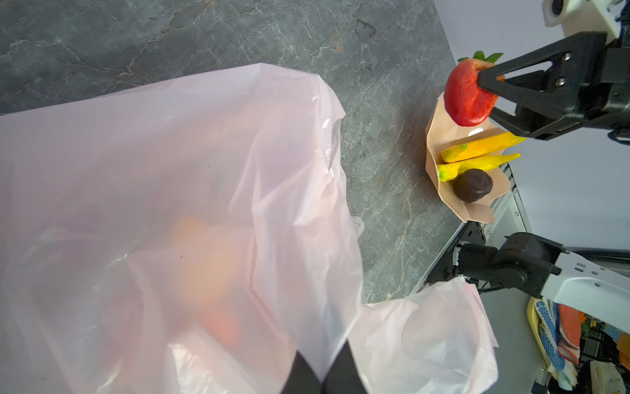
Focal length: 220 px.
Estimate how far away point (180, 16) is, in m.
0.252
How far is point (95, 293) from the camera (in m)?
0.190
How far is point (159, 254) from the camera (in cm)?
21.4
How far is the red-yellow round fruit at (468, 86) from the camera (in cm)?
22.0
